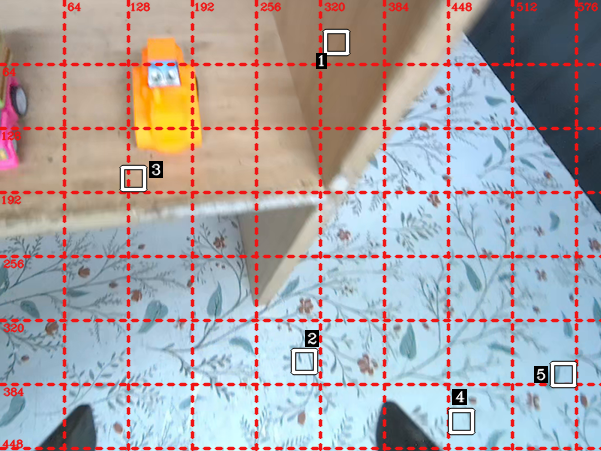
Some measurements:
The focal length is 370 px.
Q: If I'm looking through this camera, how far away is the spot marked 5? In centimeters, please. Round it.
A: 43 cm
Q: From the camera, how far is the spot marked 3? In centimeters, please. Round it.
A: 16 cm
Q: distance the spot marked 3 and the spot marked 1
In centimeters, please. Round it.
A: 10 cm
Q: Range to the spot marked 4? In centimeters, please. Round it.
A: 38 cm
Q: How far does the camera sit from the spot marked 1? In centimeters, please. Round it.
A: 15 cm
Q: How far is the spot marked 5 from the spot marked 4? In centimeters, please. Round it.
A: 13 cm
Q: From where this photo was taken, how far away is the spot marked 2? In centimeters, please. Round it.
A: 36 cm
